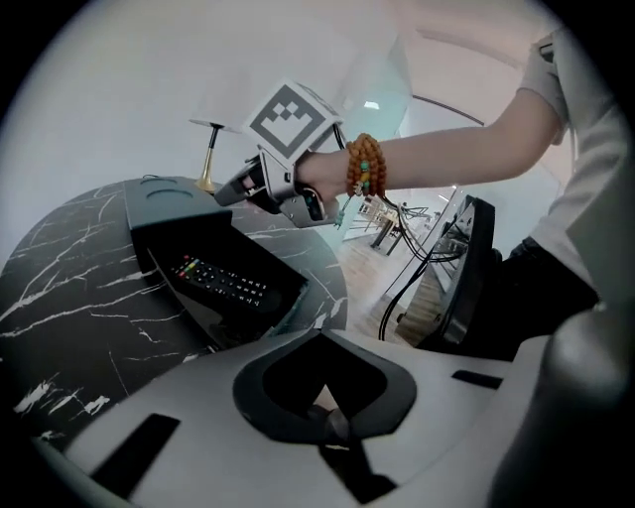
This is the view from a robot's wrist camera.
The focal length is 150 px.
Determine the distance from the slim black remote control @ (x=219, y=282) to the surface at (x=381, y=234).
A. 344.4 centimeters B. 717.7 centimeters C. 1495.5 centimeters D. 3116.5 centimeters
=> A
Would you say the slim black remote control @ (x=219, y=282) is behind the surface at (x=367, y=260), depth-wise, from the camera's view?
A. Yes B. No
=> B
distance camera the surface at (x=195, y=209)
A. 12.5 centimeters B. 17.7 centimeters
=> B
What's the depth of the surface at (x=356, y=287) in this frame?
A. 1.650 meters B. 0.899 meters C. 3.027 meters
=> A
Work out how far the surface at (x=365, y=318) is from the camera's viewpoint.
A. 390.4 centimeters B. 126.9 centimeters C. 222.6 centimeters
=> B
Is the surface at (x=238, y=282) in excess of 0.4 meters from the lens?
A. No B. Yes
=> A
